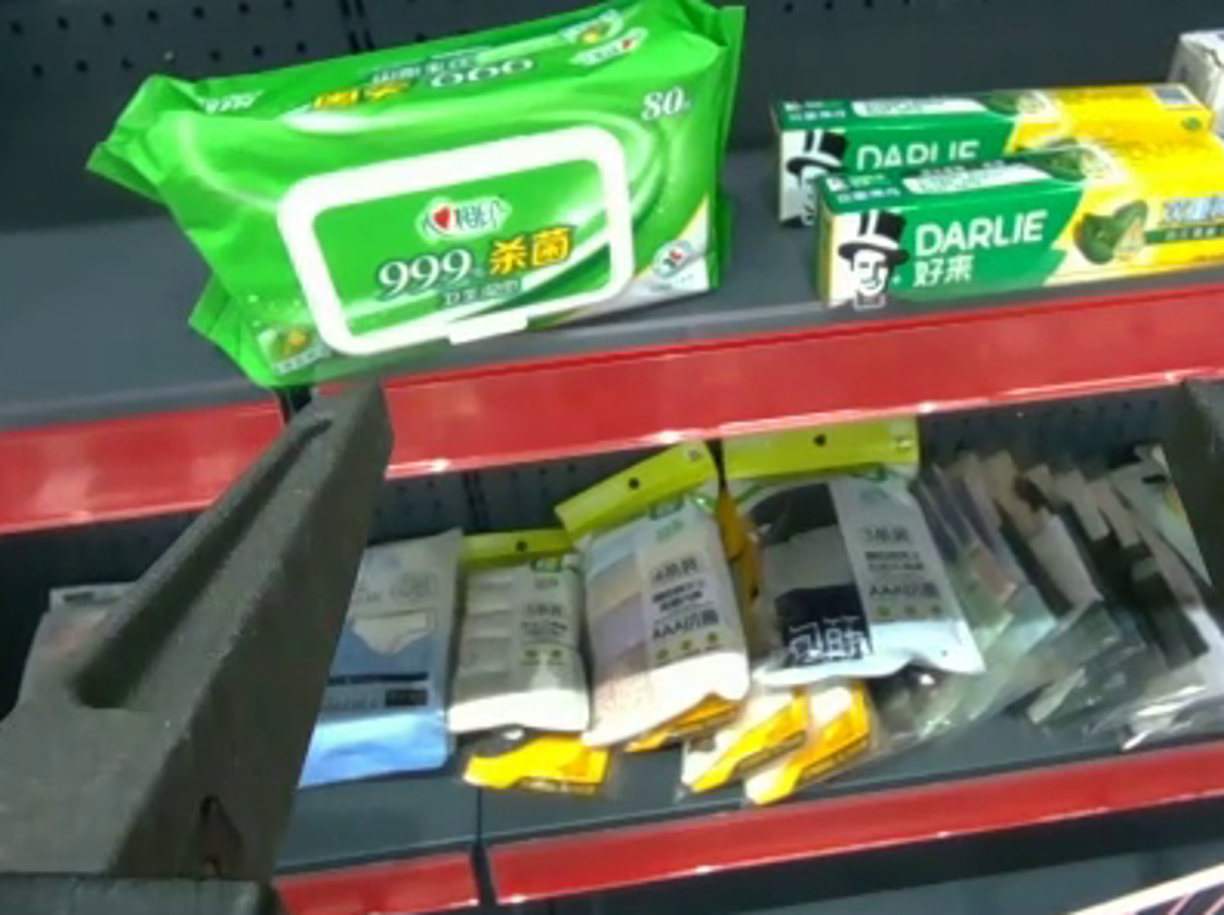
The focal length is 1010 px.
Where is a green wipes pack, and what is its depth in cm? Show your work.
Pixel: (445, 189)
Endpoints: (191, 236), (722, 140)
Apparent size = sqrt((722 - 191)^2 + (236 - 140)^2) = 540 px
Real size: about 18.8 cm
Depth = focal length * real size / apparent size = 1010 * 18.8 / 540 = 35.2 cm
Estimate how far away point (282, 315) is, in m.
0.355
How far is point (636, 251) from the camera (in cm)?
39.2
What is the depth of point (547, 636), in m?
0.767
